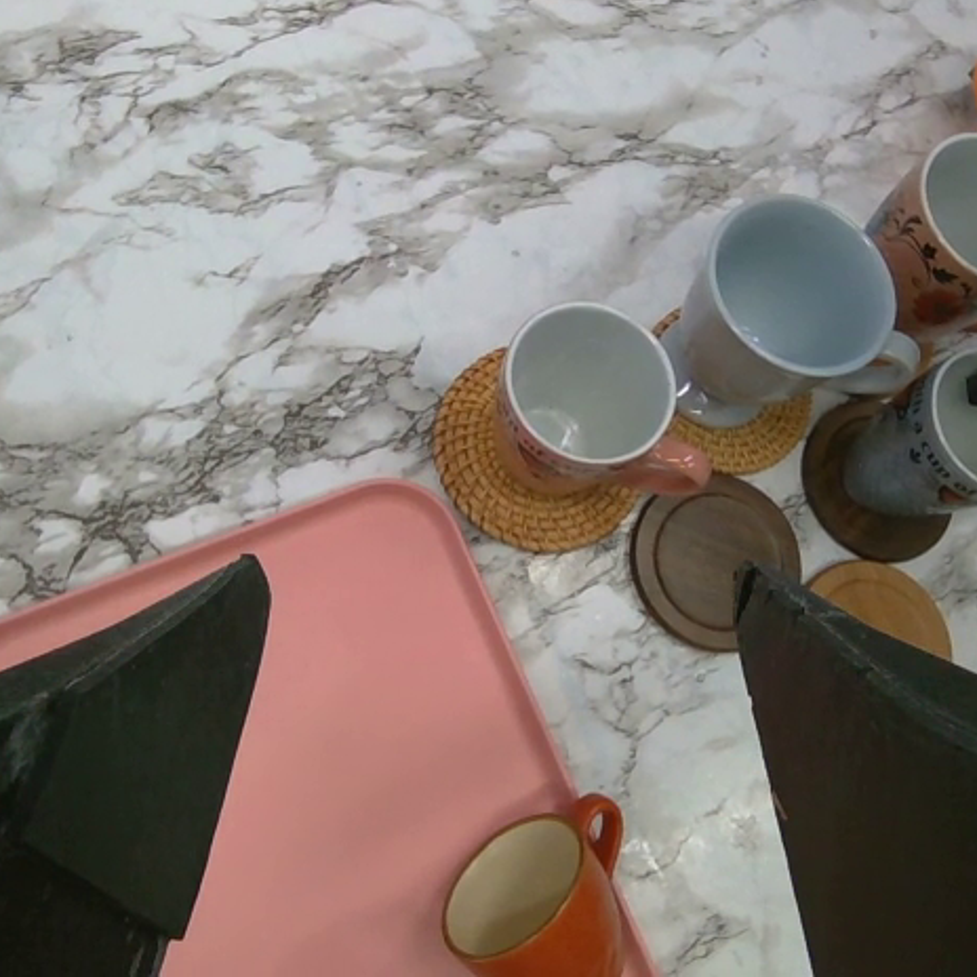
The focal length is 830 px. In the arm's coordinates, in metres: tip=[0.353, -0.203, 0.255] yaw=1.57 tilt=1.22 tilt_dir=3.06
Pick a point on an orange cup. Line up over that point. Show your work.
Orange cup: at (531, 908)
Going straight down, the gripper lands at: (408, 693)
Offset right in the image ≈ 0.046 m
Offset up in the image ≈ -0.081 m
Image right, in the arm's axes = (cos(yaw), sin(yaw)) = (cos(1.57), sin(1.57)) = (0.001, 1.000)
Image up, in the arm's axes = (-sin(yaw), cos(yaw)) = (-1.000, 0.001)
Move = offset right × image right + offset up × image up = 0.046 × (0.001, 1.000) + (-0.081) × (-1.000, 0.001) = (0.081, 0.046) m
Goal = tip + move = (0.353, -0.203) + (0.081, 0.046) = (0.434, -0.157) m
Length of the move = √(0.081² + 0.046²) = 0.093 m
Lined up before moving (within 0.02 m)? 0.093 ≥ 0.02, so no
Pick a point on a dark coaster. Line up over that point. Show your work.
Dark coaster: at (689, 540)
Going straight down, the gripper lands at: (408, 693)
Offset right in the image ≈ 0.134 m
Offset up in the image ≈ 0.075 m
Image right, in the arm's axes = (cos(yaw), sin(yaw)) = (cos(1.57), sin(1.57)) = (0.001, 1.000)
Image up, in the arm's axes = (-sin(yaw), cos(yaw)) = (-1.000, 0.001)
Move = offset right × image right + offset up × image up = 0.134 × (0.001, 1.000) + 0.075 × (-1.000, 0.001) = (-0.075, 0.134) m
Goal = tip + move = (0.353, -0.203) + (-0.075, 0.134) = (0.278, -0.069) m
Length of the move = √((-0.075)² + 0.134²) = 0.154 m
Lined up before moving (within 0.02 m)? 0.154 ≥ 0.02, so no
